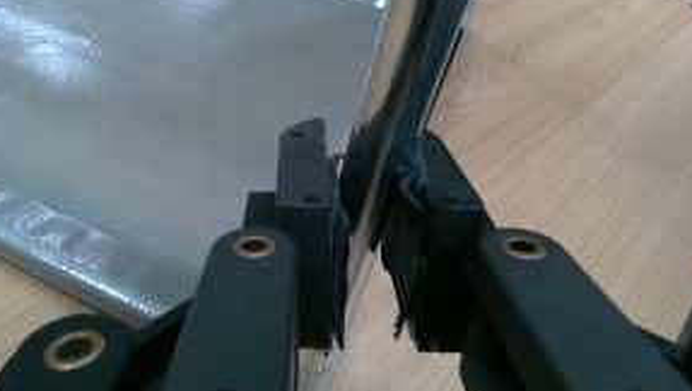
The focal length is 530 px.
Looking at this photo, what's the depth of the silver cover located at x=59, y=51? 0.231 m.
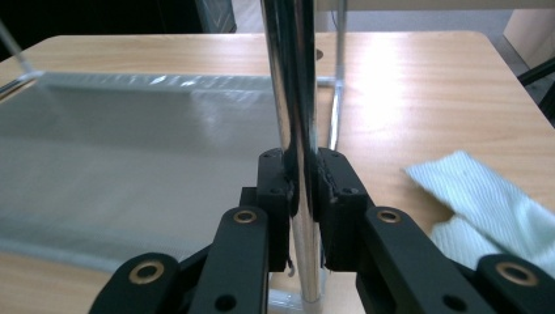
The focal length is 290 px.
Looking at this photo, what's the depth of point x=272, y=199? 0.076 m.
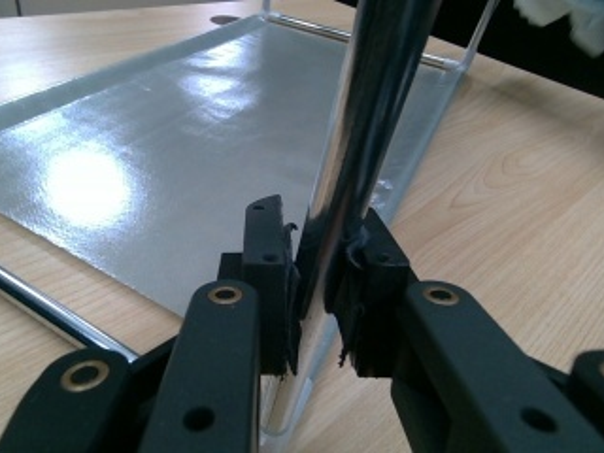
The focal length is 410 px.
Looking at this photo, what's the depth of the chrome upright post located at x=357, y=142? 0.076 m.
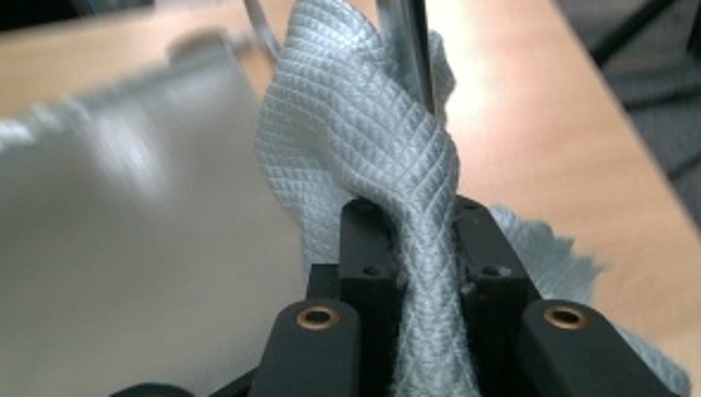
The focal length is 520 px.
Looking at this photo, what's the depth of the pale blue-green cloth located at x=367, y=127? 0.100 m.
